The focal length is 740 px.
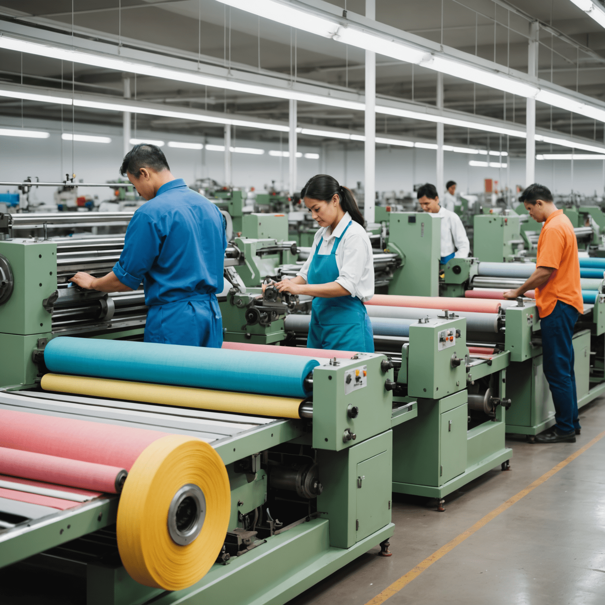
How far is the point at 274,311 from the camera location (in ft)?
12.6

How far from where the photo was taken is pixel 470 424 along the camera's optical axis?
4477 millimetres

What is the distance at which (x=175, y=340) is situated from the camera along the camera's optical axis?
9.57 feet

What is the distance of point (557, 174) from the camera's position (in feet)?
53.8

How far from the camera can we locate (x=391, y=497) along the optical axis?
3.22 m

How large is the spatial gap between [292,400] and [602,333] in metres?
3.71

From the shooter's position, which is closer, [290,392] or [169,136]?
[290,392]

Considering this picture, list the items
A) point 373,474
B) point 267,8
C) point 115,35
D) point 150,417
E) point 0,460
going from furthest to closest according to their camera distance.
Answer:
point 115,35 > point 267,8 > point 373,474 > point 150,417 > point 0,460

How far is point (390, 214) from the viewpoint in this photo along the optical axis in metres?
5.33

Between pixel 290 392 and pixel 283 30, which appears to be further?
pixel 283 30

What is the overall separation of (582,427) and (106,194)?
12810 mm

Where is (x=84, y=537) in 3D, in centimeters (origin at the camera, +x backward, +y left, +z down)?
(-226, 67, 72)

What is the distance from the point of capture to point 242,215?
430 inches

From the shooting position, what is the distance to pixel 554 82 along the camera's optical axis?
1434 centimetres

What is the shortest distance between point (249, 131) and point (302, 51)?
7.28 m

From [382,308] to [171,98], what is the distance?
485 inches

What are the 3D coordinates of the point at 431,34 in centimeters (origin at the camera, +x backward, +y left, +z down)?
(-1117, -195, -405)

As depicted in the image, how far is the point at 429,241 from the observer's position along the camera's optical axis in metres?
5.28

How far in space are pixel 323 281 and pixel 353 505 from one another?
40.6 inches

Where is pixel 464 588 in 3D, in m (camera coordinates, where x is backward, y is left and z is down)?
(-2.84, -0.62, 1.10)

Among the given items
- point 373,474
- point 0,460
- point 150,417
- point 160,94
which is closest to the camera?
point 0,460

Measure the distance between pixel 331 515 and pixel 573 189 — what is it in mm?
14965

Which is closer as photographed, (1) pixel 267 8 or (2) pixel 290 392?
(2) pixel 290 392
